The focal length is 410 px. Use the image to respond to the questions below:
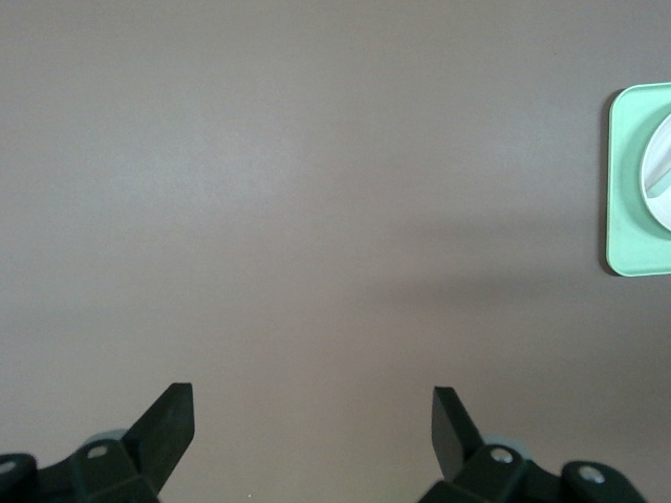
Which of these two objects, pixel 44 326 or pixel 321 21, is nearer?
pixel 321 21

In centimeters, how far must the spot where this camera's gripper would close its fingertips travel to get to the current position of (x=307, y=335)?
44.9

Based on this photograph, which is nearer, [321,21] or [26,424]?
[321,21]

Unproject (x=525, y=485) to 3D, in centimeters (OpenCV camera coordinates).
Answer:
(4.5, 5.5, 9.7)

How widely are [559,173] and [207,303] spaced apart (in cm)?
54.3

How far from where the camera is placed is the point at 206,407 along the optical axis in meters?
0.625

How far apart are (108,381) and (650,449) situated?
33.36 inches

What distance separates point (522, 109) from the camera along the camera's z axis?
0.561 metres

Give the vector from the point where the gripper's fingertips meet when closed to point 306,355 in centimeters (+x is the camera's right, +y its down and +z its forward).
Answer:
(-3.8, 8.8, 44.8)

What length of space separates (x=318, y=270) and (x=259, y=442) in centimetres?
28.9

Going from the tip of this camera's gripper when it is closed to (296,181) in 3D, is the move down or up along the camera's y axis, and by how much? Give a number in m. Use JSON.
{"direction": "up", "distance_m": 0.167}

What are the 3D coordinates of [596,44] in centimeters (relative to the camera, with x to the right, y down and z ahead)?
(35.1, -28.8, 54.9)

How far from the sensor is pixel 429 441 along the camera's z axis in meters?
0.630

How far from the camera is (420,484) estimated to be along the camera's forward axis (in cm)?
64.0

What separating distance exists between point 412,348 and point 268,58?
462mm

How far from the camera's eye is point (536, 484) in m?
0.100

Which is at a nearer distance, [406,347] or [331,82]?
[331,82]

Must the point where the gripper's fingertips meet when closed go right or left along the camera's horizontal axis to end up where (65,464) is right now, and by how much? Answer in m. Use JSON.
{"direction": "left", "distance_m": 0.061}

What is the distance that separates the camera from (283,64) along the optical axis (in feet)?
1.817

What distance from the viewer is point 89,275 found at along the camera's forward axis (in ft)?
1.958

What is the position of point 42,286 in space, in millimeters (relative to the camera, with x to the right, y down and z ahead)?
(-441, 46, 600)

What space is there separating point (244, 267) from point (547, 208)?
0.446m

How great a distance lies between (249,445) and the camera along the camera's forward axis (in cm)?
63.3

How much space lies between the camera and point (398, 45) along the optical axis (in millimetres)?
550

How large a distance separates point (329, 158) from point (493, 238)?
0.858 ft
